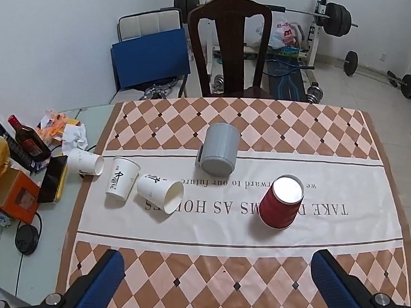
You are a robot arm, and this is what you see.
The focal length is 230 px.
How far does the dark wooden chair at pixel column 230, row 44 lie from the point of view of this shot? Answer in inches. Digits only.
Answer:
37.5
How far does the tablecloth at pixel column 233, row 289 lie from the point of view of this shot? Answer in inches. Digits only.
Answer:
15.7
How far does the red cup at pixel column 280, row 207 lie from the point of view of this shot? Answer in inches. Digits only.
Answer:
15.4
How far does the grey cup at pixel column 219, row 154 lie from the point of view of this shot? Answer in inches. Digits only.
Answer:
18.4
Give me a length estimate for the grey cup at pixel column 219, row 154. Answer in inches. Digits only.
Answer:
4.8
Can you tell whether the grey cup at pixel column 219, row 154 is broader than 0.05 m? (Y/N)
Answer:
Y
